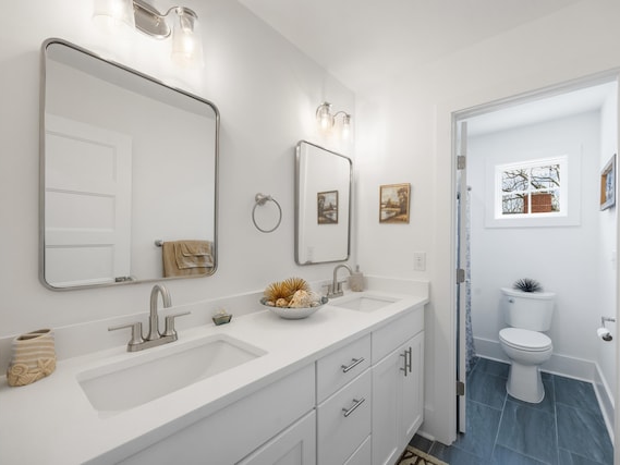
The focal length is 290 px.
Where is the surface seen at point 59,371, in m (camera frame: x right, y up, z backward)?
(-0.73, -0.41, -0.87)

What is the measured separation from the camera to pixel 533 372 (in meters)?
2.19

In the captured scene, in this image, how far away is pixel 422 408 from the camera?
1.82 metres

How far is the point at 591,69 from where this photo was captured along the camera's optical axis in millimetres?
1348

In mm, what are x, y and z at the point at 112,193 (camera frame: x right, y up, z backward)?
(-694, 139, -1045)

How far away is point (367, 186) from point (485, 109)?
857 mm

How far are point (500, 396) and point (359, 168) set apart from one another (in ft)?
6.86

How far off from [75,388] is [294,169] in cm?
136

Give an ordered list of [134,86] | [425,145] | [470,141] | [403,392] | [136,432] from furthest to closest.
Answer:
[470,141] > [425,145] > [403,392] > [134,86] > [136,432]

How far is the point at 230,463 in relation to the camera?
752 mm

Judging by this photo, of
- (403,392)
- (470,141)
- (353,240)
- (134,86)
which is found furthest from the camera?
(470,141)

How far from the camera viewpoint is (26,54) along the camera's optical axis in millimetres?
903

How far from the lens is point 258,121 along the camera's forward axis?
1552mm

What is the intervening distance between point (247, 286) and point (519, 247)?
8.94 ft

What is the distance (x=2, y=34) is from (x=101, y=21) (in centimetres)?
27

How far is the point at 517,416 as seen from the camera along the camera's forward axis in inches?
78.2

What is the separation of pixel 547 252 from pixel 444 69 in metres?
2.02

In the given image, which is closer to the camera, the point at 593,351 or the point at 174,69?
the point at 174,69

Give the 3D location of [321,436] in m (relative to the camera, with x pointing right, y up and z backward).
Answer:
(0.04, -0.72, -1.03)

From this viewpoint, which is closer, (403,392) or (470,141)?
(403,392)

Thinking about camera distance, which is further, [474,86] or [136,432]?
[474,86]

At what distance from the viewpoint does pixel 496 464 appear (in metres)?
1.58

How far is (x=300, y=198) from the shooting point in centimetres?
177
